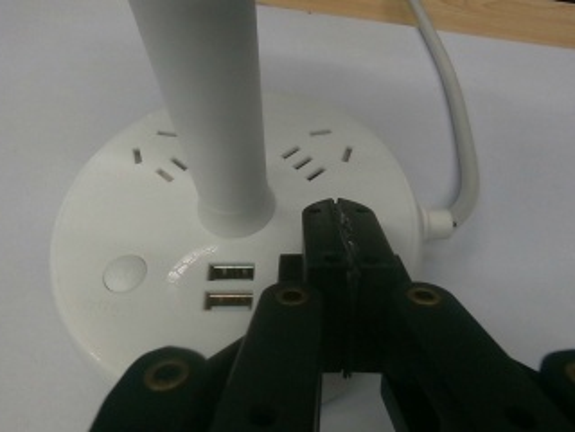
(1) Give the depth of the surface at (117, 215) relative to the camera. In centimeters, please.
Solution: 12.4 centimeters
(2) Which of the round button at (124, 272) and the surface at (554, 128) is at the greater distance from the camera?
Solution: the surface at (554, 128)
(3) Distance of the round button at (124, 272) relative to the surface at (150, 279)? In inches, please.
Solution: 0.3 inches
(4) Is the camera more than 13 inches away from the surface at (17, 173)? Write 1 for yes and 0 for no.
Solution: 0
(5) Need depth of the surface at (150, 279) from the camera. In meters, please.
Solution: 0.112 meters
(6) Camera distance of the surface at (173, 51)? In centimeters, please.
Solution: 7.2 centimeters
